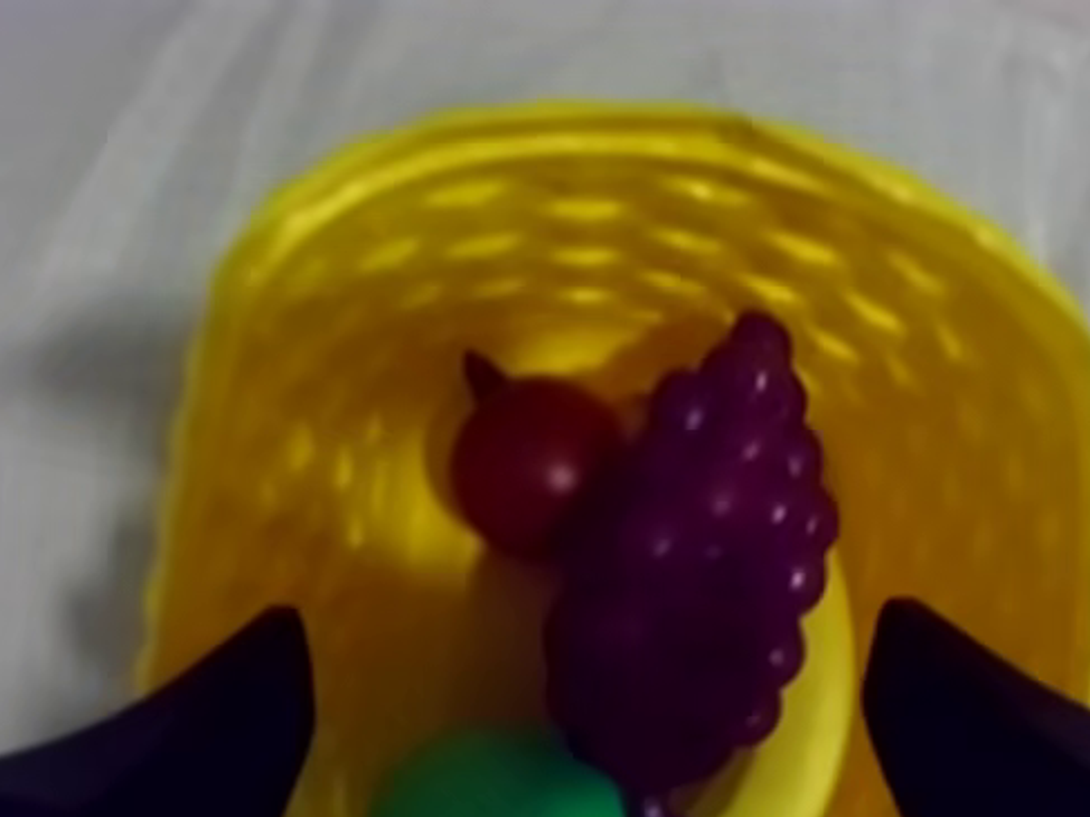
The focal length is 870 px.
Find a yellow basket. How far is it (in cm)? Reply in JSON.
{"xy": [988, 381], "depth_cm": 20.1}
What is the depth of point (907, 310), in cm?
21.3
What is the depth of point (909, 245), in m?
0.200
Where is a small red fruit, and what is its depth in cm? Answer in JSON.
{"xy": [536, 457], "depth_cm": 24.0}
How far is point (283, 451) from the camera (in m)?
0.196
